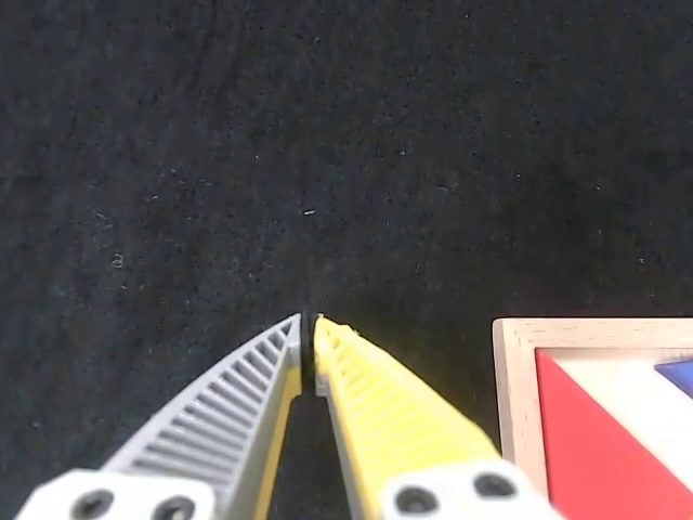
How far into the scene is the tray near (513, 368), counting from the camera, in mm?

159mm.

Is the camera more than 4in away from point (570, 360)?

Yep.

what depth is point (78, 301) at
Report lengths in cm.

16.0cm.

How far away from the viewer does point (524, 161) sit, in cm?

18.7cm.

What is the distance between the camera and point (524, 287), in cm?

17.6cm.

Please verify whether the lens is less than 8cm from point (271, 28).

Nope.

